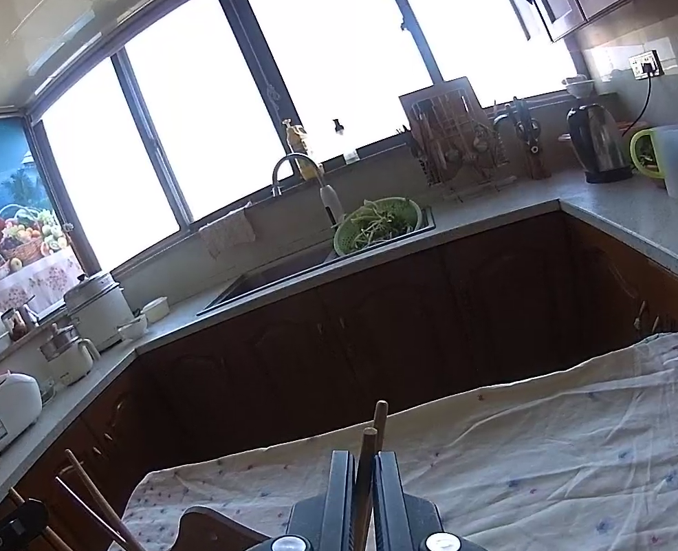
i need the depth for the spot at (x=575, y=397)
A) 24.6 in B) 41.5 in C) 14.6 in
C)
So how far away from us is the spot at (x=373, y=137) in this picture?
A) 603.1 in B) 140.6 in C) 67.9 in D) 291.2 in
C)
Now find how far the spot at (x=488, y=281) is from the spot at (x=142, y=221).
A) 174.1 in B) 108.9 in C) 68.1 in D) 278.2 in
C)
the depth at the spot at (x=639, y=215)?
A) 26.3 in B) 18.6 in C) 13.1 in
A)
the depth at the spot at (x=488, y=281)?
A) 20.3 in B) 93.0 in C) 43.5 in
C)
